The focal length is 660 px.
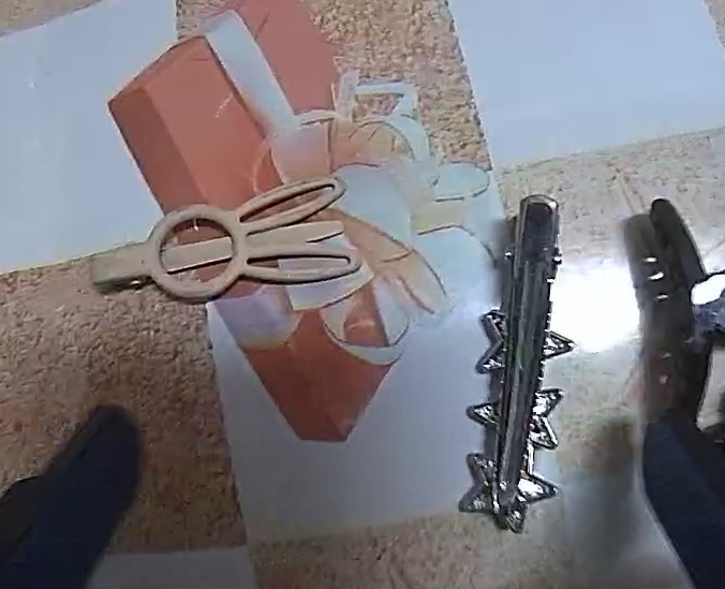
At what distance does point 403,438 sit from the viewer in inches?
5.10

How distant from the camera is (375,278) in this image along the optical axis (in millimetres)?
134

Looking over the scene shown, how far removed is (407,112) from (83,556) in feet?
0.351

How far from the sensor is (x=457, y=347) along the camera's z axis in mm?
131

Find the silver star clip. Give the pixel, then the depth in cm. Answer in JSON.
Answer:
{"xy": [516, 365], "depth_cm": 12.5}

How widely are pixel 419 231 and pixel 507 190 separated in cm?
2.0

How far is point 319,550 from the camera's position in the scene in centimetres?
12.8

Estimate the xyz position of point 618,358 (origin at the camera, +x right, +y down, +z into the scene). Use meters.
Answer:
(0.052, 0.014, 0.128)

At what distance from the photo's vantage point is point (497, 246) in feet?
0.436

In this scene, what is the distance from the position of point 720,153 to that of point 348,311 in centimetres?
9.0

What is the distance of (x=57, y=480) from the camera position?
8.4 centimetres

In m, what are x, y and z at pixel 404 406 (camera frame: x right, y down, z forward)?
(0.008, 0.022, 0.130)

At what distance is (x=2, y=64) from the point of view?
0.150m

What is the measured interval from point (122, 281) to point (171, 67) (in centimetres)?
5.1

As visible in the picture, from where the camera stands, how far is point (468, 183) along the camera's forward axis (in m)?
0.135
